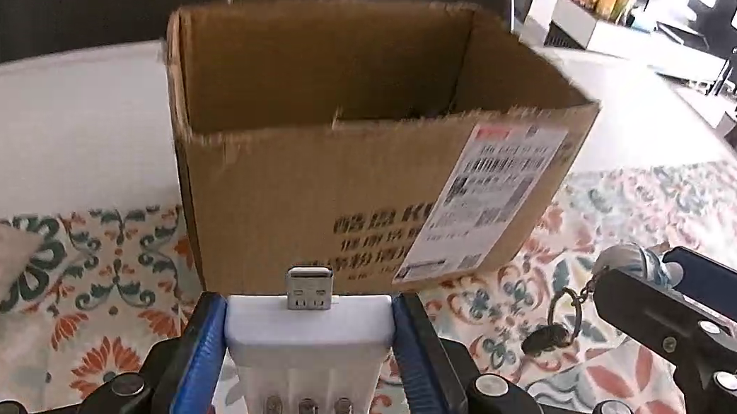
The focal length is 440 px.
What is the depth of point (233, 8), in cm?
26.5
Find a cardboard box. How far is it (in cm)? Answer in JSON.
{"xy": [339, 131], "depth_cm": 17.3}
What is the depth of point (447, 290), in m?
0.306
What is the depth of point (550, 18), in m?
2.419
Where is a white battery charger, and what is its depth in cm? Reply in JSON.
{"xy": [307, 350], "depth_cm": 11.1}
